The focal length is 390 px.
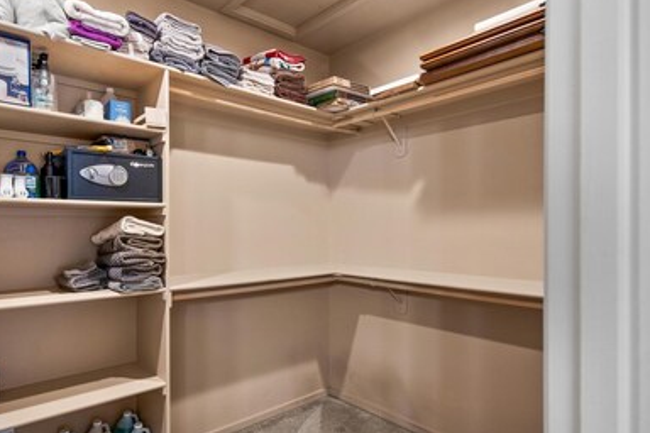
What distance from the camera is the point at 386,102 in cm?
221

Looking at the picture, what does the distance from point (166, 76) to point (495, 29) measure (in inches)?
53.4

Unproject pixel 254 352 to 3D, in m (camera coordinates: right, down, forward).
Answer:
(-0.46, 0.84, 2.32)

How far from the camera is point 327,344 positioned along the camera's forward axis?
278cm

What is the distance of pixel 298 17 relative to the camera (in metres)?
2.39

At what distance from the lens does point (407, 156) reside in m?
2.46

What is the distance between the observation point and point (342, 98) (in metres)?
2.30

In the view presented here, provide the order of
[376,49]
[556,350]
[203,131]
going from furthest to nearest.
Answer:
[376,49], [203,131], [556,350]

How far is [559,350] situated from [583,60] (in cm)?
27

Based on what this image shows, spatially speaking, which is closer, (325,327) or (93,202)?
(93,202)

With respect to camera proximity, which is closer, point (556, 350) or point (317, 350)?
point (556, 350)

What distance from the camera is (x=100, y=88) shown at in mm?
1656

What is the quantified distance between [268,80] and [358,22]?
2.47 feet

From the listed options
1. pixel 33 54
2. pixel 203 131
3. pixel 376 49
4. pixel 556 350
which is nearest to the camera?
pixel 556 350

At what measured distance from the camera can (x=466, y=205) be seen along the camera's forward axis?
2236 millimetres

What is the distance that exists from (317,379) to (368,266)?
0.88 meters

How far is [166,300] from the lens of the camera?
1566mm

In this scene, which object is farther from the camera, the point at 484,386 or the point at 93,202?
the point at 484,386

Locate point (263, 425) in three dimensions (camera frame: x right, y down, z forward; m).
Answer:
(-0.40, 1.26, 2.28)

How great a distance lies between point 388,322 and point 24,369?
6.39 feet

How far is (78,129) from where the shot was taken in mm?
1457

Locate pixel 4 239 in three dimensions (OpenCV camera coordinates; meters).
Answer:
(-1.31, 0.09, 1.36)

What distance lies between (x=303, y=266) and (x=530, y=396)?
133 centimetres
